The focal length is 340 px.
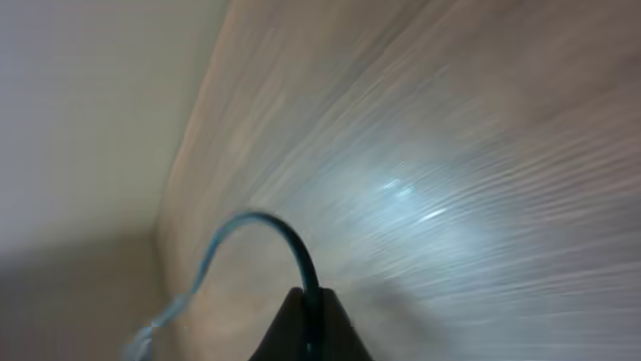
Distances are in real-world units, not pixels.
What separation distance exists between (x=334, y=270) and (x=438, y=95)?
7.24 inches

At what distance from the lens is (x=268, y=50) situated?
372 millimetres

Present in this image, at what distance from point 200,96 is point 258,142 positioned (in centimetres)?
21.5

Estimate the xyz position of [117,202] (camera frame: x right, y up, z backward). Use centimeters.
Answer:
(-50.4, -5.6, -82.2)

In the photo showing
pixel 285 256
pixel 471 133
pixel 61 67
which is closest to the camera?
pixel 471 133

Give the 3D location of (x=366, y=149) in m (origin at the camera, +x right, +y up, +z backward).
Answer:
(0.037, 0.024, -0.269)

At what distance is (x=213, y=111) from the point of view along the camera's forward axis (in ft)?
1.704

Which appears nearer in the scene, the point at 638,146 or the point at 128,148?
the point at 638,146

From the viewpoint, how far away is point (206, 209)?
1.941ft

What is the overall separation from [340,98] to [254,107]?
0.160 meters

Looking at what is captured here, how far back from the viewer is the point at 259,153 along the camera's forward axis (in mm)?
412

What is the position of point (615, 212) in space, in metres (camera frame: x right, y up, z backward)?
(0.132, -0.014, -0.151)

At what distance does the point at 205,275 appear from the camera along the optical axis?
638mm

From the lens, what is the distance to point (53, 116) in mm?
511

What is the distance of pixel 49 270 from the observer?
90.0 centimetres

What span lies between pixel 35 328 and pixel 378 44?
108.9cm

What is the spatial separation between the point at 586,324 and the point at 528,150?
8.9 centimetres

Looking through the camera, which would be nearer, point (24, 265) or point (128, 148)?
point (128, 148)

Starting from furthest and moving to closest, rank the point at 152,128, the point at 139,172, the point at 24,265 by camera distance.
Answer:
the point at 24,265
the point at 139,172
the point at 152,128

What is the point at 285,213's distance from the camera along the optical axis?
0.379 metres

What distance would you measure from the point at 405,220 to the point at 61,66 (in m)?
0.484

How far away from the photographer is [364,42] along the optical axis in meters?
0.258

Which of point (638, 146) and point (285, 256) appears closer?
point (638, 146)
